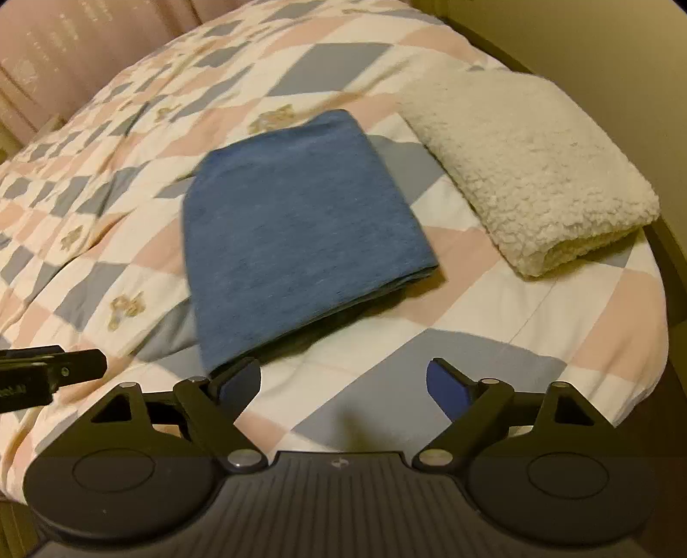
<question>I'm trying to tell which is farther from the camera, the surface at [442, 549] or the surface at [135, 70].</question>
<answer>surface at [135, 70]</answer>
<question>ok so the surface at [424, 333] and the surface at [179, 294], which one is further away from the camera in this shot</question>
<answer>surface at [179, 294]</answer>
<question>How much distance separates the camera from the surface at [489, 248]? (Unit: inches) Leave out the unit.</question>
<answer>11.8</answer>
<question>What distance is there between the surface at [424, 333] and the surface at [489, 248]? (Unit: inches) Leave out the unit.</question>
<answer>4.6</answer>
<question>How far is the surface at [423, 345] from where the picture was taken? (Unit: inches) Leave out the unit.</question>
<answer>9.8</answer>
